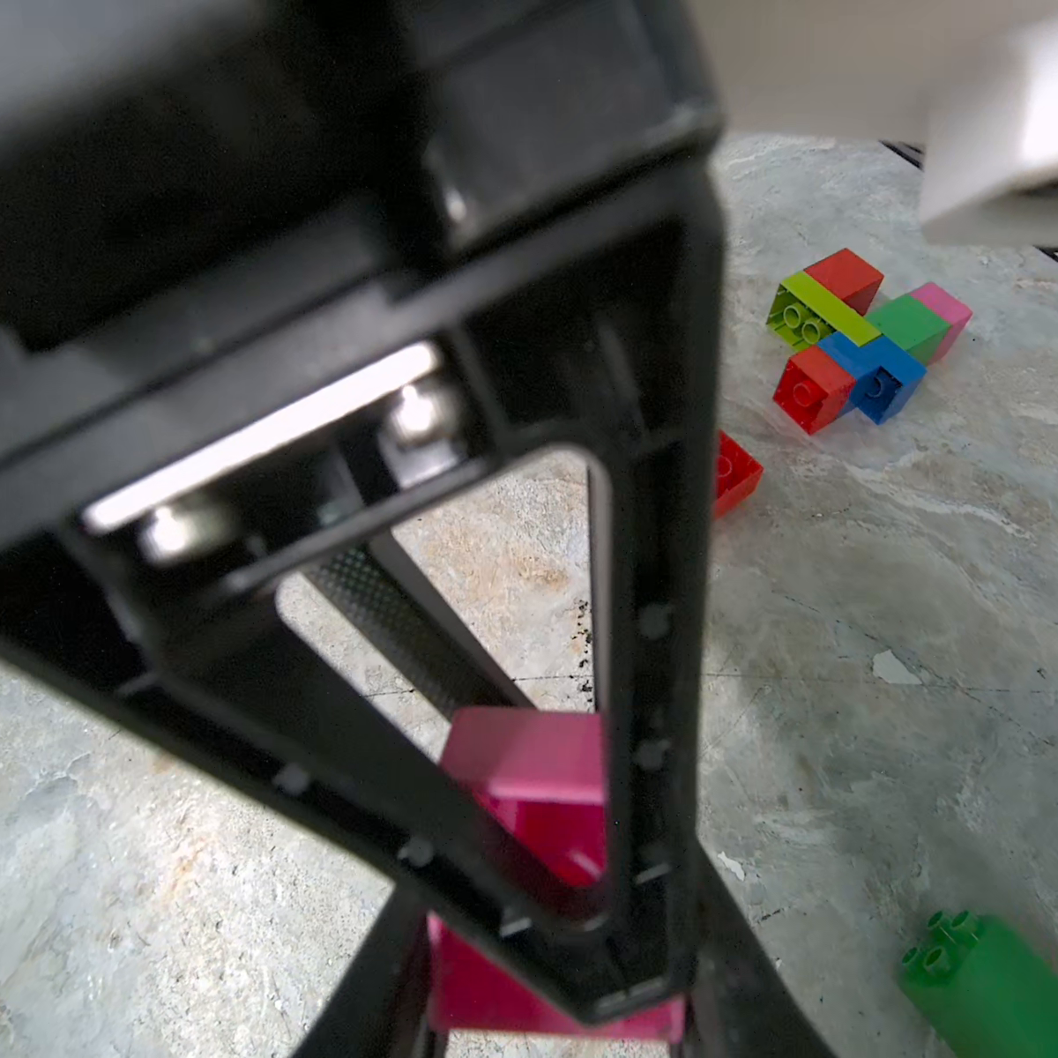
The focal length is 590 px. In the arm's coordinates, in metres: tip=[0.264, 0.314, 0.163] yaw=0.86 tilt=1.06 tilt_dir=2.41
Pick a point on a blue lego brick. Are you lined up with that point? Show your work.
Blue lego brick: at (890, 372)
Spot straight below the gripper: (534, 916)
Gap right in the picture ≈ 0.194 m
Gap up in the picture ≈ 0.241 m
Picture right, in the arm's axes = (cos(yaw), sin(yaw)) = (cos(0.86), sin(0.86)) = (0.652, 0.758)
Picture up, in the arm's axes = (-sin(yaw), cos(yaw)) = (-0.758, 0.652)
Move = gap right * picture right + gap up * picture up = 0.194 * (0.652, 0.758) + 0.241 * (-0.758, 0.652) = (-0.056, 0.304) m
Goal = tip + move = (0.264, 0.314) + (-0.056, 0.304) = (0.208, 0.618) m
Distance to move = sqrt((-0.056)^2 + 0.304^2) = 0.309 m
Lined up (within 0.02 m)? 0.309 >= 0.02, so no
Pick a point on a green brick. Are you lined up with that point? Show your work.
Green brick: at (907, 321)
Spot straight below the gripper: (534, 916)
Gap right in the picture ≈ 0.216 m
Gap up in the picture ≈ 0.280 m
Picture right, in the arm's axes = (cos(yaw), sin(yaw)) = (cos(0.86), sin(0.86)) = (0.652, 0.758)
Picture up, in the arm's axes = (-sin(yaw), cos(yaw)) = (-0.758, 0.652)
Move = gap right * picture right + gap up * picture up = 0.216 * (0.652, 0.758) + 0.280 * (-0.758, 0.652) = (-0.071, 0.346) m
Goal = tip + move = (0.264, 0.314) + (-0.071, 0.346) = (0.193, 0.660) m
Distance to move = sqrt((-0.071)^2 + 0.346^2) = 0.353 m
Lined up (within 0.02 m)? 0.353 >= 0.02, so no
